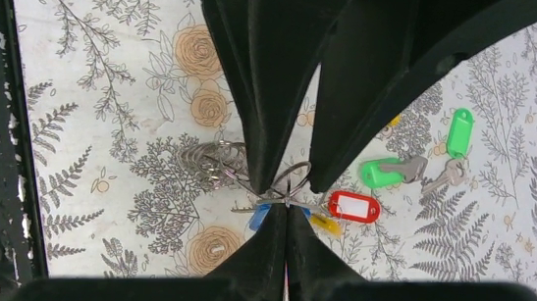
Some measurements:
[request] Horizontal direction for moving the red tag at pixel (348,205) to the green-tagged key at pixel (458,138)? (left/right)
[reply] right
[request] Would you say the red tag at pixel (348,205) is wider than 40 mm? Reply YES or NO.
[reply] NO
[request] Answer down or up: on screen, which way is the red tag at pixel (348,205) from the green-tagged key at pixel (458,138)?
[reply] down
